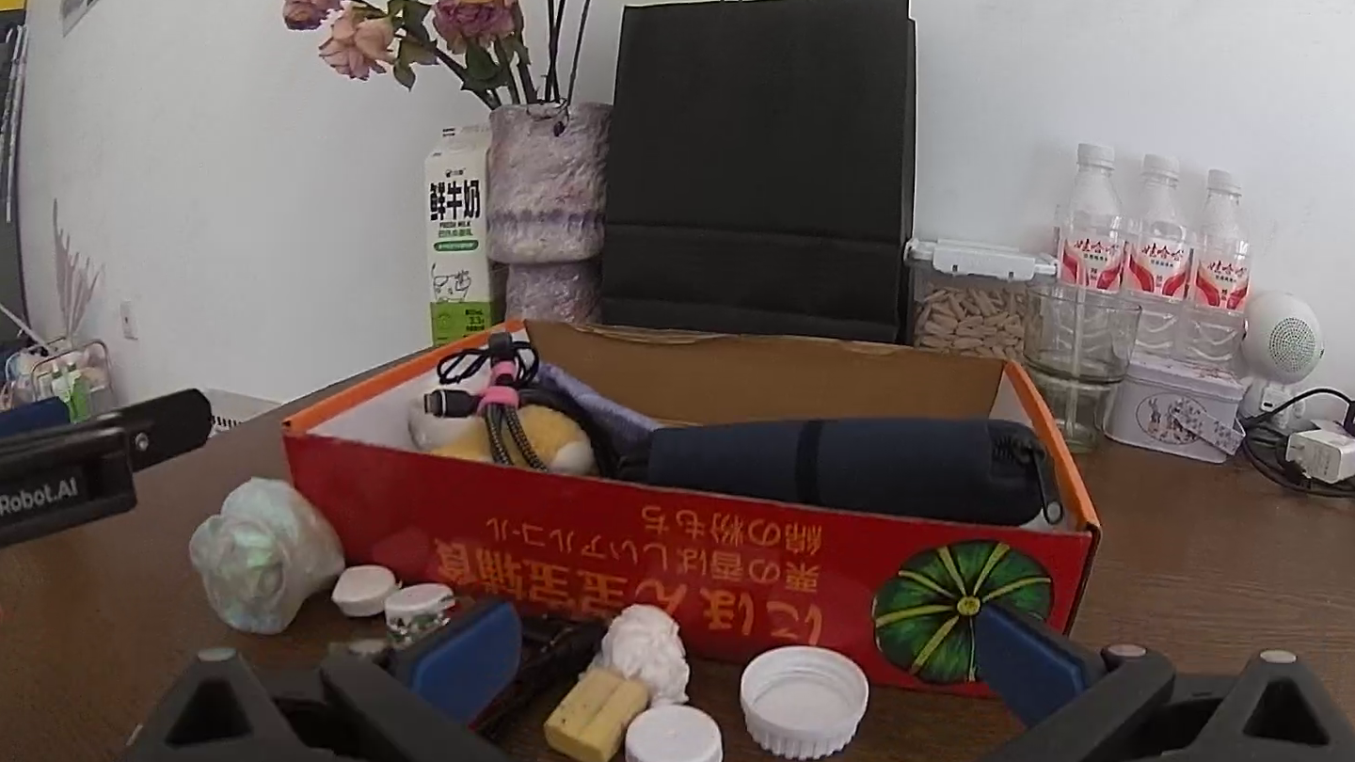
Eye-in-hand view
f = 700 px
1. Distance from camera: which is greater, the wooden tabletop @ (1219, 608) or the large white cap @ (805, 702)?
the wooden tabletop
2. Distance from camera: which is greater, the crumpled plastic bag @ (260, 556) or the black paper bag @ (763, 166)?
the black paper bag
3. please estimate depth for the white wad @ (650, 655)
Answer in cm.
22.3 cm
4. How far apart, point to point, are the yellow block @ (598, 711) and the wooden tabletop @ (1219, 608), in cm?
28.4 cm
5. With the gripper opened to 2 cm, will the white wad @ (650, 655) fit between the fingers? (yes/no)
no
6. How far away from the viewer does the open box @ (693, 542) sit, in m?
0.228 m
